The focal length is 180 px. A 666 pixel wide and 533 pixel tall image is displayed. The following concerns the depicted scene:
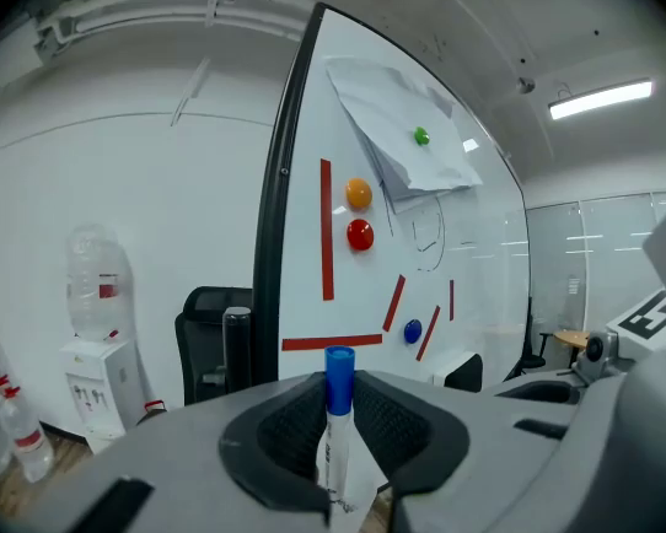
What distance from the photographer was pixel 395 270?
19.8cm

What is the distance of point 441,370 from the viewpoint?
23.2 cm

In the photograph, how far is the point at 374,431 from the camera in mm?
72

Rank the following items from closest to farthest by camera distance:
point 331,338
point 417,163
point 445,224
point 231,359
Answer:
point 231,359
point 331,338
point 417,163
point 445,224

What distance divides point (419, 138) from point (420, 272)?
200mm

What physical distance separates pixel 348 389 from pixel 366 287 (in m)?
0.101

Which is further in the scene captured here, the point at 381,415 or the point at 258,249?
the point at 258,249

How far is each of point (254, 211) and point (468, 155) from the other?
0.975 meters

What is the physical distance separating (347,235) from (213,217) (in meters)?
0.984

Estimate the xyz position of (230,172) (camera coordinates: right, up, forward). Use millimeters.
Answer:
(-579, 542, 931)

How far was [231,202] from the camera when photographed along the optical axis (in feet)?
3.031

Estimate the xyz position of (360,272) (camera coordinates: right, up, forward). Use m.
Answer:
(0.027, -0.005, 0.176)

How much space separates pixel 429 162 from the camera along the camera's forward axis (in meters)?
0.243

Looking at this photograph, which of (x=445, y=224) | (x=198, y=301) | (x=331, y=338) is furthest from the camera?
(x=198, y=301)

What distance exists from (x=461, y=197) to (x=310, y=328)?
1.126 feet

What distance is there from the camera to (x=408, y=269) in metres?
0.209

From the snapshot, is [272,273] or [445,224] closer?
[272,273]

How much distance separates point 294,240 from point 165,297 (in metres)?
1.008

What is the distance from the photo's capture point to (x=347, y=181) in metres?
0.175

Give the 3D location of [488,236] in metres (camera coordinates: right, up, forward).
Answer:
(0.355, 0.076, 0.351)

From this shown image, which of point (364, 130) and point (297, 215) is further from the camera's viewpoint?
point (364, 130)

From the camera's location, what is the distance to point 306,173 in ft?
0.511

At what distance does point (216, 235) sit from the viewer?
878 millimetres
